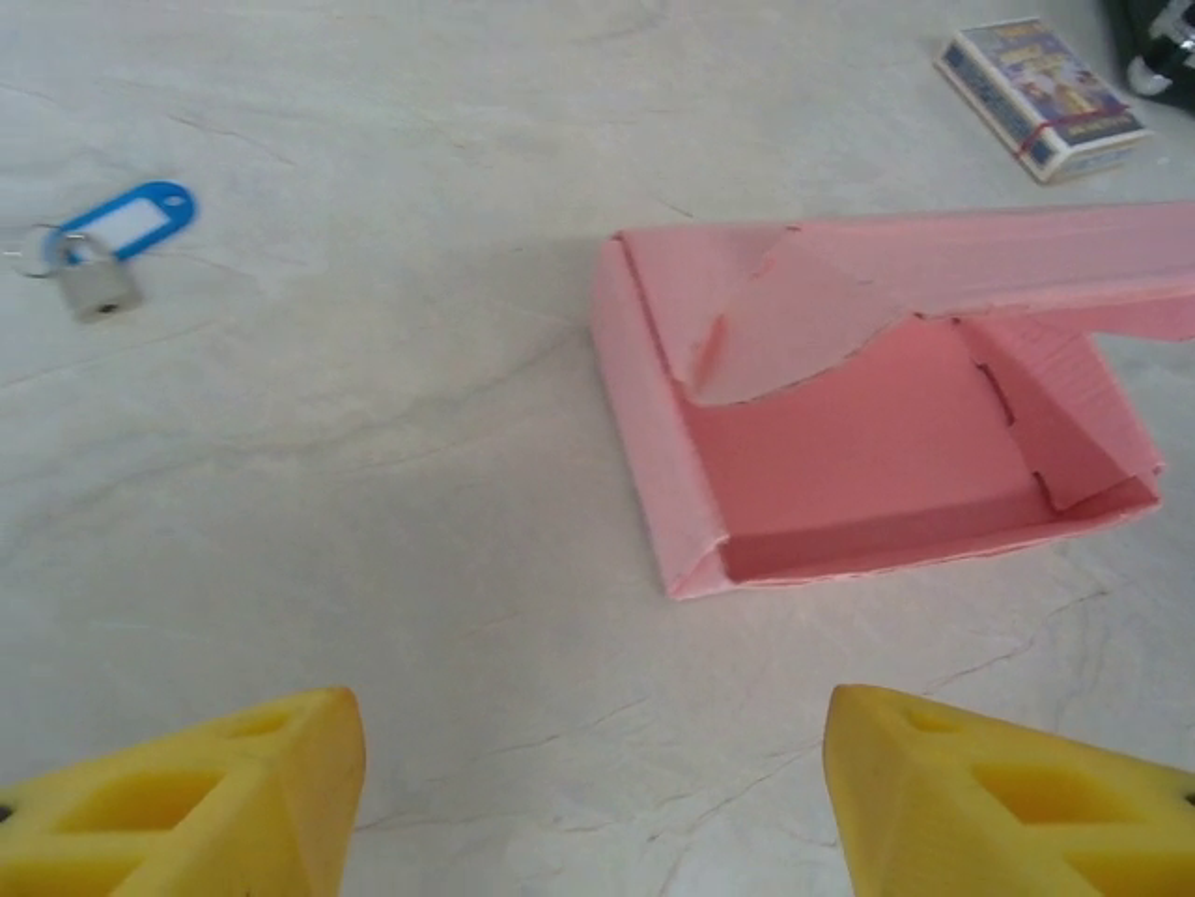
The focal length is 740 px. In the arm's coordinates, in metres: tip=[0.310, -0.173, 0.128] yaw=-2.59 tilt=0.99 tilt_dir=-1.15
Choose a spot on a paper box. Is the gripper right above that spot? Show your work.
Paper box: pixel (878, 469)
Going straight down, the gripper lands at: (508, 800)
Offset right in the image ≈ 0.120 m
Offset up in the image ≈ 0.102 m
Image right, in the arm's axes = (cos(yaw), sin(yaw)) = (cos(-2.59), sin(-2.59)) = (-0.852, -0.524)
Image up, in the arm's axes = (-sin(yaw), cos(yaw)) = (0.524, -0.852)
Move = offset right × image right + offset up × image up = 0.120 × (-0.852, -0.524) + 0.102 × (0.524, -0.852) = (-0.049, -0.150) m
Goal = tip + move = (0.310, -0.173) + (-0.049, -0.150) = (0.261, -0.323) m
Distance to move = √((-0.049)² + (-0.150)²) = 0.158 m
Lined up (within 0.02 m)? 0.158 ≥ 0.02, so no
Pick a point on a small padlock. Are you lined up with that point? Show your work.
Small padlock: pixel (101, 288)
Going straight down, the gripper lands at: (508, 800)
Offset right in the image ≈ -0.136 m
Offset up in the image ≈ 0.142 m
Image right, in the arm's axes = (cos(yaw), sin(yaw)) = (cos(-2.59), sin(-2.59)) = (-0.852, -0.524)
Image up, in the arm's axes = (-sin(yaw), cos(yaw)) = (0.524, -0.852)
Move = offset right × image right + offset up × image up = -0.136 × (-0.852, -0.524) + 0.142 × (0.524, -0.852) = (0.190, -0.050) m
Goal = tip + move = (0.310, -0.173) + (0.190, -0.050) = (0.500, -0.223) m
Distance to move = √(0.190² + (-0.050)²) = 0.196 m
Lined up (within 0.02 m)? 0.196 ≥ 0.02, so no
